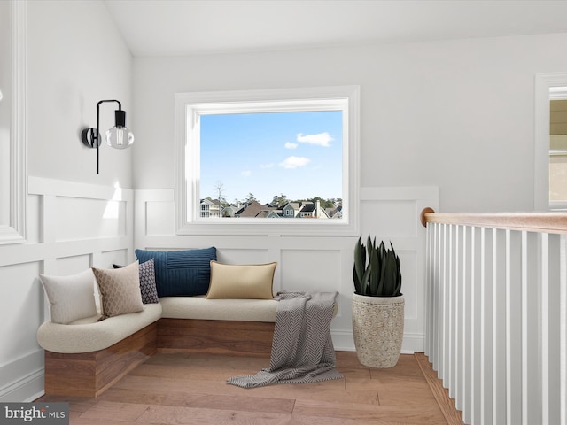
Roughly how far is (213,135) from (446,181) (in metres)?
1.78

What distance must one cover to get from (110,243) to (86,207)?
350 mm

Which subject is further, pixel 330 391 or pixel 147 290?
pixel 147 290

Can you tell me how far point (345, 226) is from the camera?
2912 millimetres

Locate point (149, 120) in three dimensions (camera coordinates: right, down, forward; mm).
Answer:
(-1026, -701, 3139)

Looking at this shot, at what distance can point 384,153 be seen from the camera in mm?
2873

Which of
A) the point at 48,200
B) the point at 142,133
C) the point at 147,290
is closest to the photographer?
the point at 48,200

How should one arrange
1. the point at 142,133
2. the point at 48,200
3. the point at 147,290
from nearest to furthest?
the point at 48,200
the point at 147,290
the point at 142,133

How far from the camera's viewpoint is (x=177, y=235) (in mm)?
3109

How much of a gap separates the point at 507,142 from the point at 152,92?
2.57 meters

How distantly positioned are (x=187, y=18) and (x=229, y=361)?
233 cm

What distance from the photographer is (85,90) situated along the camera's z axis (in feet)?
8.44

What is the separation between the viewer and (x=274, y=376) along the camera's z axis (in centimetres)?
228

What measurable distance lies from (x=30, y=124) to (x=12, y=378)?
4.10 feet

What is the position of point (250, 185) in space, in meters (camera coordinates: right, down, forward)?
(-0.26, -0.21, 3.25)

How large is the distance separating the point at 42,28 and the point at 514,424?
271cm

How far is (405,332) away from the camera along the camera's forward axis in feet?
9.36

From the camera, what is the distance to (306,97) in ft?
9.68

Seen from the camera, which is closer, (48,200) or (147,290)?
(48,200)

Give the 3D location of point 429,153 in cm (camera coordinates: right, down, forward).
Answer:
(100, -41, 283)

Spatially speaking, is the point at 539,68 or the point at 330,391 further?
the point at 539,68

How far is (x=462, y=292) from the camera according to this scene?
1825 mm

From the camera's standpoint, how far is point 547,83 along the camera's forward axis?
8.93 feet
